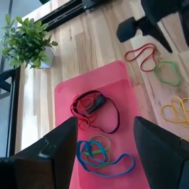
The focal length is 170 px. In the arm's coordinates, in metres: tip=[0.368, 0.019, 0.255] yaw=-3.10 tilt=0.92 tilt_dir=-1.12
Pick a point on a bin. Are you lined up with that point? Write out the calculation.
Bin: pixel (66, 92)
Spot straight below the gripper: (164, 162)
Error right in the image ≈ -0.210 m
Error up in the image ≈ 0.183 m
Image right, in the arm's axes = (cos(yaw), sin(yaw)) = (cos(-3.10), sin(-3.10)) = (-0.999, -0.042)
Image up, in the arm's axes = (-sin(yaw), cos(yaw)) = (0.042, -0.999)
Move = error right × image right + error up × image up = -0.210 × (-0.999, -0.042) + 0.183 × (0.042, -0.999) = (0.217, -0.174) m
Goal = tip + move = (0.368, 0.019) + (0.217, -0.174) = (0.585, -0.155) m
Distance to move = √(0.217² + (-0.174)²) = 0.278 m
Lined up (within 0.02 m)? 0.278 ≥ 0.02, so no
